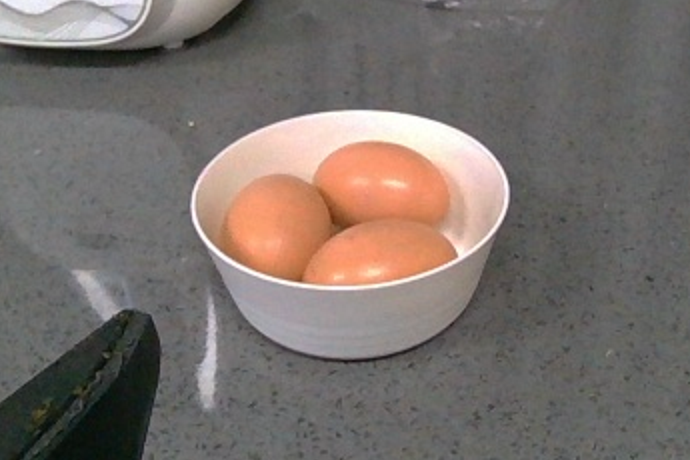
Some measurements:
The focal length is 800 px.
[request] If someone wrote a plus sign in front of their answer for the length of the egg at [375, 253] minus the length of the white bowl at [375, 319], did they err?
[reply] yes
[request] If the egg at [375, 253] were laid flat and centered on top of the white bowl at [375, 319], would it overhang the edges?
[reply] no
